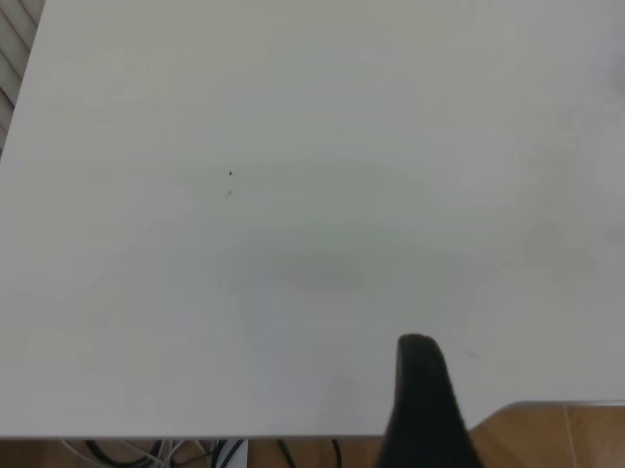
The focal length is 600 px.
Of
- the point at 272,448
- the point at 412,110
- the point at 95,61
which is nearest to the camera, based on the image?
the point at 412,110

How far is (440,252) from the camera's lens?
1.705 feet

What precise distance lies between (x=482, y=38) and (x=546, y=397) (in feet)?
1.21

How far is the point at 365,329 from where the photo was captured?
49.2 centimetres

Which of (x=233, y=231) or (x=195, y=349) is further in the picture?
(x=233, y=231)

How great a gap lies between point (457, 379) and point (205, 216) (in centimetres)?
25.9

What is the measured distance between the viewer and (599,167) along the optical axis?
0.55 m

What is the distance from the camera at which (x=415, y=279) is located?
51.0 cm

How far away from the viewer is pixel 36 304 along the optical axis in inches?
20.14

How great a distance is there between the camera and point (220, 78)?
61.3 centimetres

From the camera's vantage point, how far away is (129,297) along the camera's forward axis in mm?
511

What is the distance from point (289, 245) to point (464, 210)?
0.523 ft

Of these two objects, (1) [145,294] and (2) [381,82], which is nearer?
(1) [145,294]

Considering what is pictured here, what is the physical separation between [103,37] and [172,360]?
0.37 metres

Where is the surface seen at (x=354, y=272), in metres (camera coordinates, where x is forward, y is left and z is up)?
(0.514, -0.031, -0.027)

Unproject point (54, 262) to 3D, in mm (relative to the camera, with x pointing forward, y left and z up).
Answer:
(528, 232, -19)

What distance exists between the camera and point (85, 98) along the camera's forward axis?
607mm

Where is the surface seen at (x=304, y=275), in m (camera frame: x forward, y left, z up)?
(0.515, 0.013, -0.030)

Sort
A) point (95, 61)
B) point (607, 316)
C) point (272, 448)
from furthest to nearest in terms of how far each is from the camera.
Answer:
point (272, 448)
point (95, 61)
point (607, 316)

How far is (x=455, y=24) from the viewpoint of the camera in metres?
0.63

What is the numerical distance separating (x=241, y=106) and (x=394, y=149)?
0.16 meters

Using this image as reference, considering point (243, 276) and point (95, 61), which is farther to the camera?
point (95, 61)

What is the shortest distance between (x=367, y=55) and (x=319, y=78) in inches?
2.26
